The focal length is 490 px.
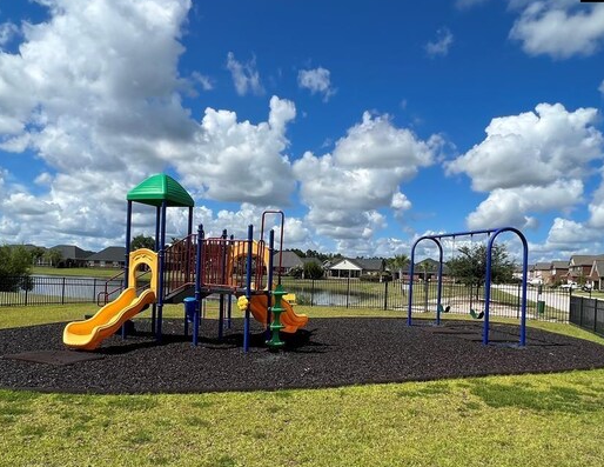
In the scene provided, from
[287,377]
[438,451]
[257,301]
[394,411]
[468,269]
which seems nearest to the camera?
[438,451]

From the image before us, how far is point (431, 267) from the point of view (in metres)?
73.8

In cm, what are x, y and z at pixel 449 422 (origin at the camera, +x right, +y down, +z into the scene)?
(164, 211, 542)

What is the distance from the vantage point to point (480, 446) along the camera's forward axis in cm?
469

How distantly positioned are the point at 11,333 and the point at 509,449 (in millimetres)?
10592

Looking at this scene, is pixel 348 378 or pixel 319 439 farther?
pixel 348 378

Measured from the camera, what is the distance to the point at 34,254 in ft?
116

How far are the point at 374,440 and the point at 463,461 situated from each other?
84cm

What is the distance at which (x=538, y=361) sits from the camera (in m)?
9.48

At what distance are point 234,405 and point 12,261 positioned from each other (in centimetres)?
3184

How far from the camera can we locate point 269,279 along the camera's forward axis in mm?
10302

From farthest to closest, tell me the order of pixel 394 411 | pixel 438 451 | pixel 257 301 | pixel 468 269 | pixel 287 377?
pixel 468 269 → pixel 257 301 → pixel 287 377 → pixel 394 411 → pixel 438 451

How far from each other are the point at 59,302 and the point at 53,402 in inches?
668

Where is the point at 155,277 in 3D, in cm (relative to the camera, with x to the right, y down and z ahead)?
(-319, 96, 1039)

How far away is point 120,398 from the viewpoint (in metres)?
5.95

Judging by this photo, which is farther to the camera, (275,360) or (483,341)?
(483,341)

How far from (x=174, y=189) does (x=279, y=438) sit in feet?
24.4

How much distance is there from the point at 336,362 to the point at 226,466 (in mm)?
4845

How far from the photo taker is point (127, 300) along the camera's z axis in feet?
32.9

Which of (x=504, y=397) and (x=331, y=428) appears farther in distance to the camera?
(x=504, y=397)

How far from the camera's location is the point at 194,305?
9.92 metres

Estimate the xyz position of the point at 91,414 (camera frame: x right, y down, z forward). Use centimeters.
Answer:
(-236, 203, 522)

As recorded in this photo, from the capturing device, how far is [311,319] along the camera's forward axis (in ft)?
52.7
